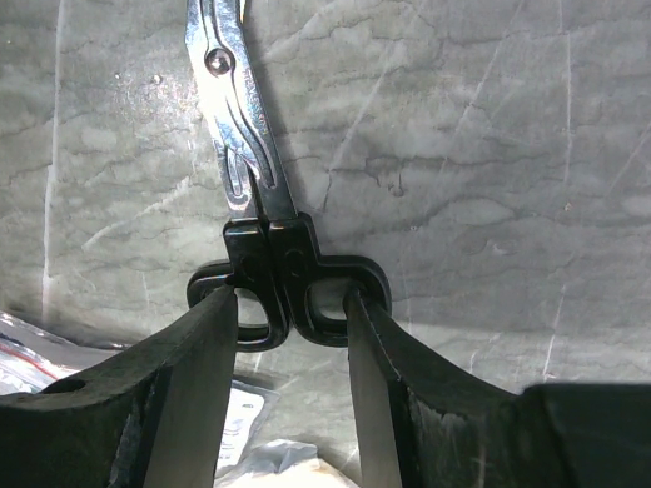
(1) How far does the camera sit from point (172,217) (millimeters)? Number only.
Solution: 142
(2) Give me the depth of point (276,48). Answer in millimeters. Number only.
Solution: 113
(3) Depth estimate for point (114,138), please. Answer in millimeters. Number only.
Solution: 131
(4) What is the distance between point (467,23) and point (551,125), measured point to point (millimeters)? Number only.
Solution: 32
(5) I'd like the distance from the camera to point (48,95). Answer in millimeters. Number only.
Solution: 126
